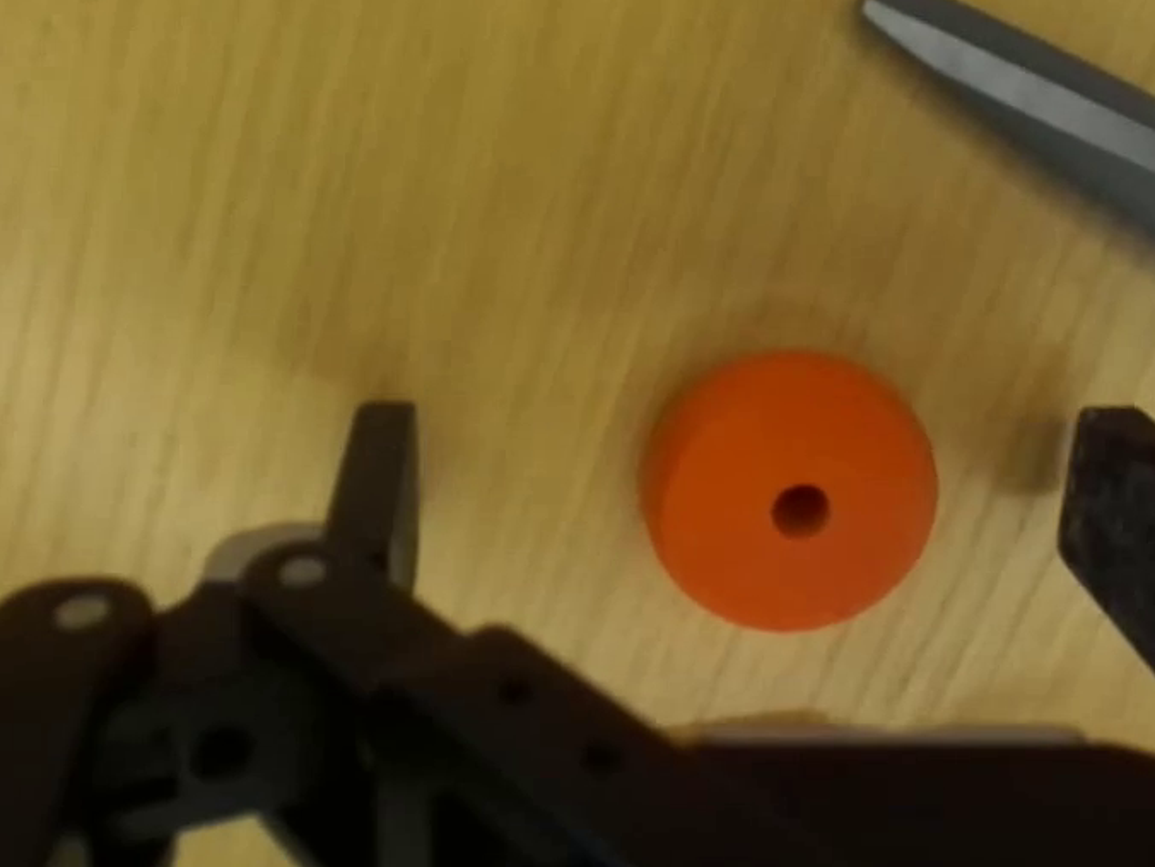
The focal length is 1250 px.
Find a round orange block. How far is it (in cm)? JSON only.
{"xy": [788, 469], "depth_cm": 15.3}
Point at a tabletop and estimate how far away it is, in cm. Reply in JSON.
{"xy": [11, 84], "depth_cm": 14.5}
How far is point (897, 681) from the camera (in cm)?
17.7
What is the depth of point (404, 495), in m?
0.137
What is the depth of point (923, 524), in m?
0.157
